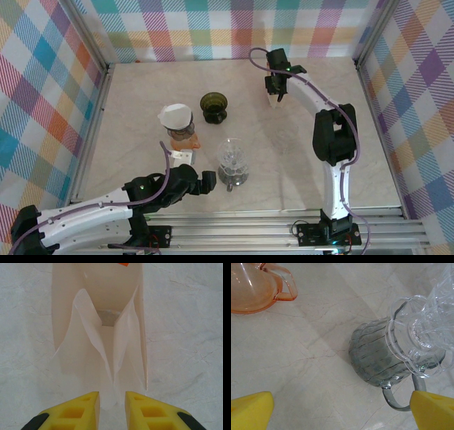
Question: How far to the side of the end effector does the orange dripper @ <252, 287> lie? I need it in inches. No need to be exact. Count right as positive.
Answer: -4

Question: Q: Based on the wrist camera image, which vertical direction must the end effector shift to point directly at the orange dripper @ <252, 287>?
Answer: up

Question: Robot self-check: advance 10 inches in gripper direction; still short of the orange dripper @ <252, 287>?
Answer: no

